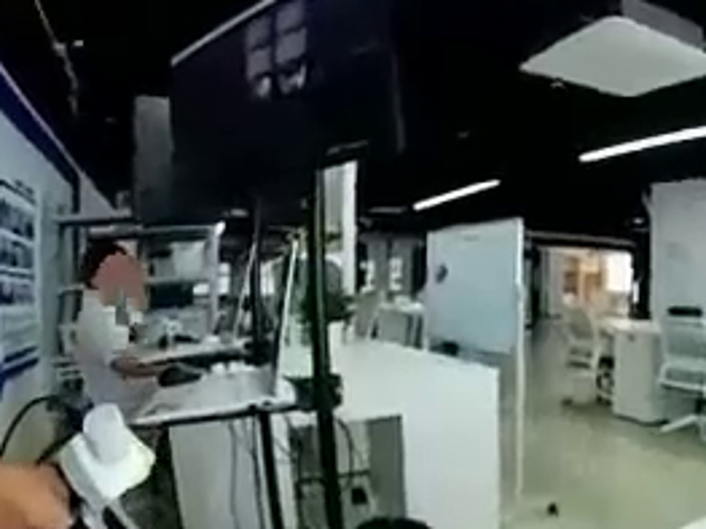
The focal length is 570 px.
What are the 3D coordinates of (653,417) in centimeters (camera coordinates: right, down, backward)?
(221.0, 108.9, -364.0)

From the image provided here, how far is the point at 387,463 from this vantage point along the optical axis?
1.95 m

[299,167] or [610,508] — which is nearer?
[299,167]

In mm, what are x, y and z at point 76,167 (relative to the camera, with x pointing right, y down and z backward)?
(-2801, -1098, -5164)

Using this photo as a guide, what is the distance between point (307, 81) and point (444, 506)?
5.319 ft

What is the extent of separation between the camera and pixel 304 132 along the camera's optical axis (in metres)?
0.91

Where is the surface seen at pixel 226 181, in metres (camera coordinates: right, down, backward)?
(-0.255, -0.172, -1.109)

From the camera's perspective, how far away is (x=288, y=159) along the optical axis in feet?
3.12

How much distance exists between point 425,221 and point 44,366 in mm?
3622

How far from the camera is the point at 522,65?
3364 millimetres

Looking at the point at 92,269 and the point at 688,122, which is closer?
the point at 92,269

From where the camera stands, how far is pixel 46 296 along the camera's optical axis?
4.11 meters

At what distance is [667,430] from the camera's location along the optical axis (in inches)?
138.52

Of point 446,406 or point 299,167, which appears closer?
point 299,167

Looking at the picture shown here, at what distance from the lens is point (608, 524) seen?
2.10 meters

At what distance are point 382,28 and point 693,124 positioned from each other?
4.46 meters

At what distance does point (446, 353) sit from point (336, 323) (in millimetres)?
675

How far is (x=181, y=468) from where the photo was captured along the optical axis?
1.70 m

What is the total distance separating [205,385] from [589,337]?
425.7 cm

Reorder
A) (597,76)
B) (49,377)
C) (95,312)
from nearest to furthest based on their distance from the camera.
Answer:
(95,312) < (597,76) < (49,377)

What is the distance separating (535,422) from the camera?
406.0cm

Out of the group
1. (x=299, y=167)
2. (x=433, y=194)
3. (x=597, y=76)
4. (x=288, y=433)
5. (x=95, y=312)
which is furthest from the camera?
(x=433, y=194)

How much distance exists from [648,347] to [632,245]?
1905mm
